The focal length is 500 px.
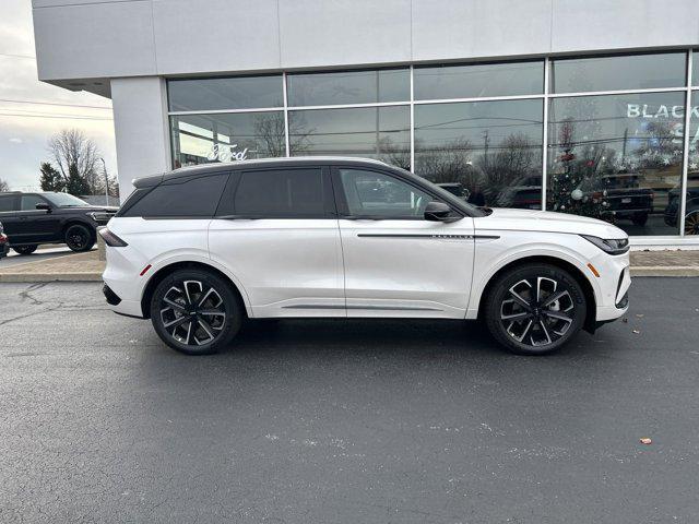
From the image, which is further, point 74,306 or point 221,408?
point 74,306

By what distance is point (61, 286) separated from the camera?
8.66m

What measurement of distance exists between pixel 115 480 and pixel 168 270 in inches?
93.2

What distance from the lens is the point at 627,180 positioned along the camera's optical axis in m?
10.5

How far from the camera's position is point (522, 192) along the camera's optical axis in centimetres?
1072

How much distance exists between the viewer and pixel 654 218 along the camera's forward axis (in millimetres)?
10500

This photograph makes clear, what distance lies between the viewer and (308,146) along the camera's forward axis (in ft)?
36.9

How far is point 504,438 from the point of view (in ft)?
10.4

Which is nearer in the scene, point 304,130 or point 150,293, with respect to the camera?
point 150,293

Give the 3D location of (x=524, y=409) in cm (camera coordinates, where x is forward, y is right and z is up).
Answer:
(355, 124, -105)

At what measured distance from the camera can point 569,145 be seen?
34.7ft

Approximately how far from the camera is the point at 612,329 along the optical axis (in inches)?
213

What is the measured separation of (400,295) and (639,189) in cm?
841

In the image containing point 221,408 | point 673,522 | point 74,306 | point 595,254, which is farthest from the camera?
point 74,306

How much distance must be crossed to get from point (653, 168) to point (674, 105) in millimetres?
1319

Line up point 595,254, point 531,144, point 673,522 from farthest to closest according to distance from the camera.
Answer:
point 531,144, point 595,254, point 673,522

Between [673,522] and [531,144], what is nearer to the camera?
[673,522]

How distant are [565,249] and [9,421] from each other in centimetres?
455

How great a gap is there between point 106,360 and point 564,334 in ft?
14.1

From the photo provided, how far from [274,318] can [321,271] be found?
683 mm

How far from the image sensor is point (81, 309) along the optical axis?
6.96 metres

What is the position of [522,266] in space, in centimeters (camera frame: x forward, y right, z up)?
(449, 155, -4)

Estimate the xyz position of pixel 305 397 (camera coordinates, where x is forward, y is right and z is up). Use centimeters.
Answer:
(385, -34, -105)
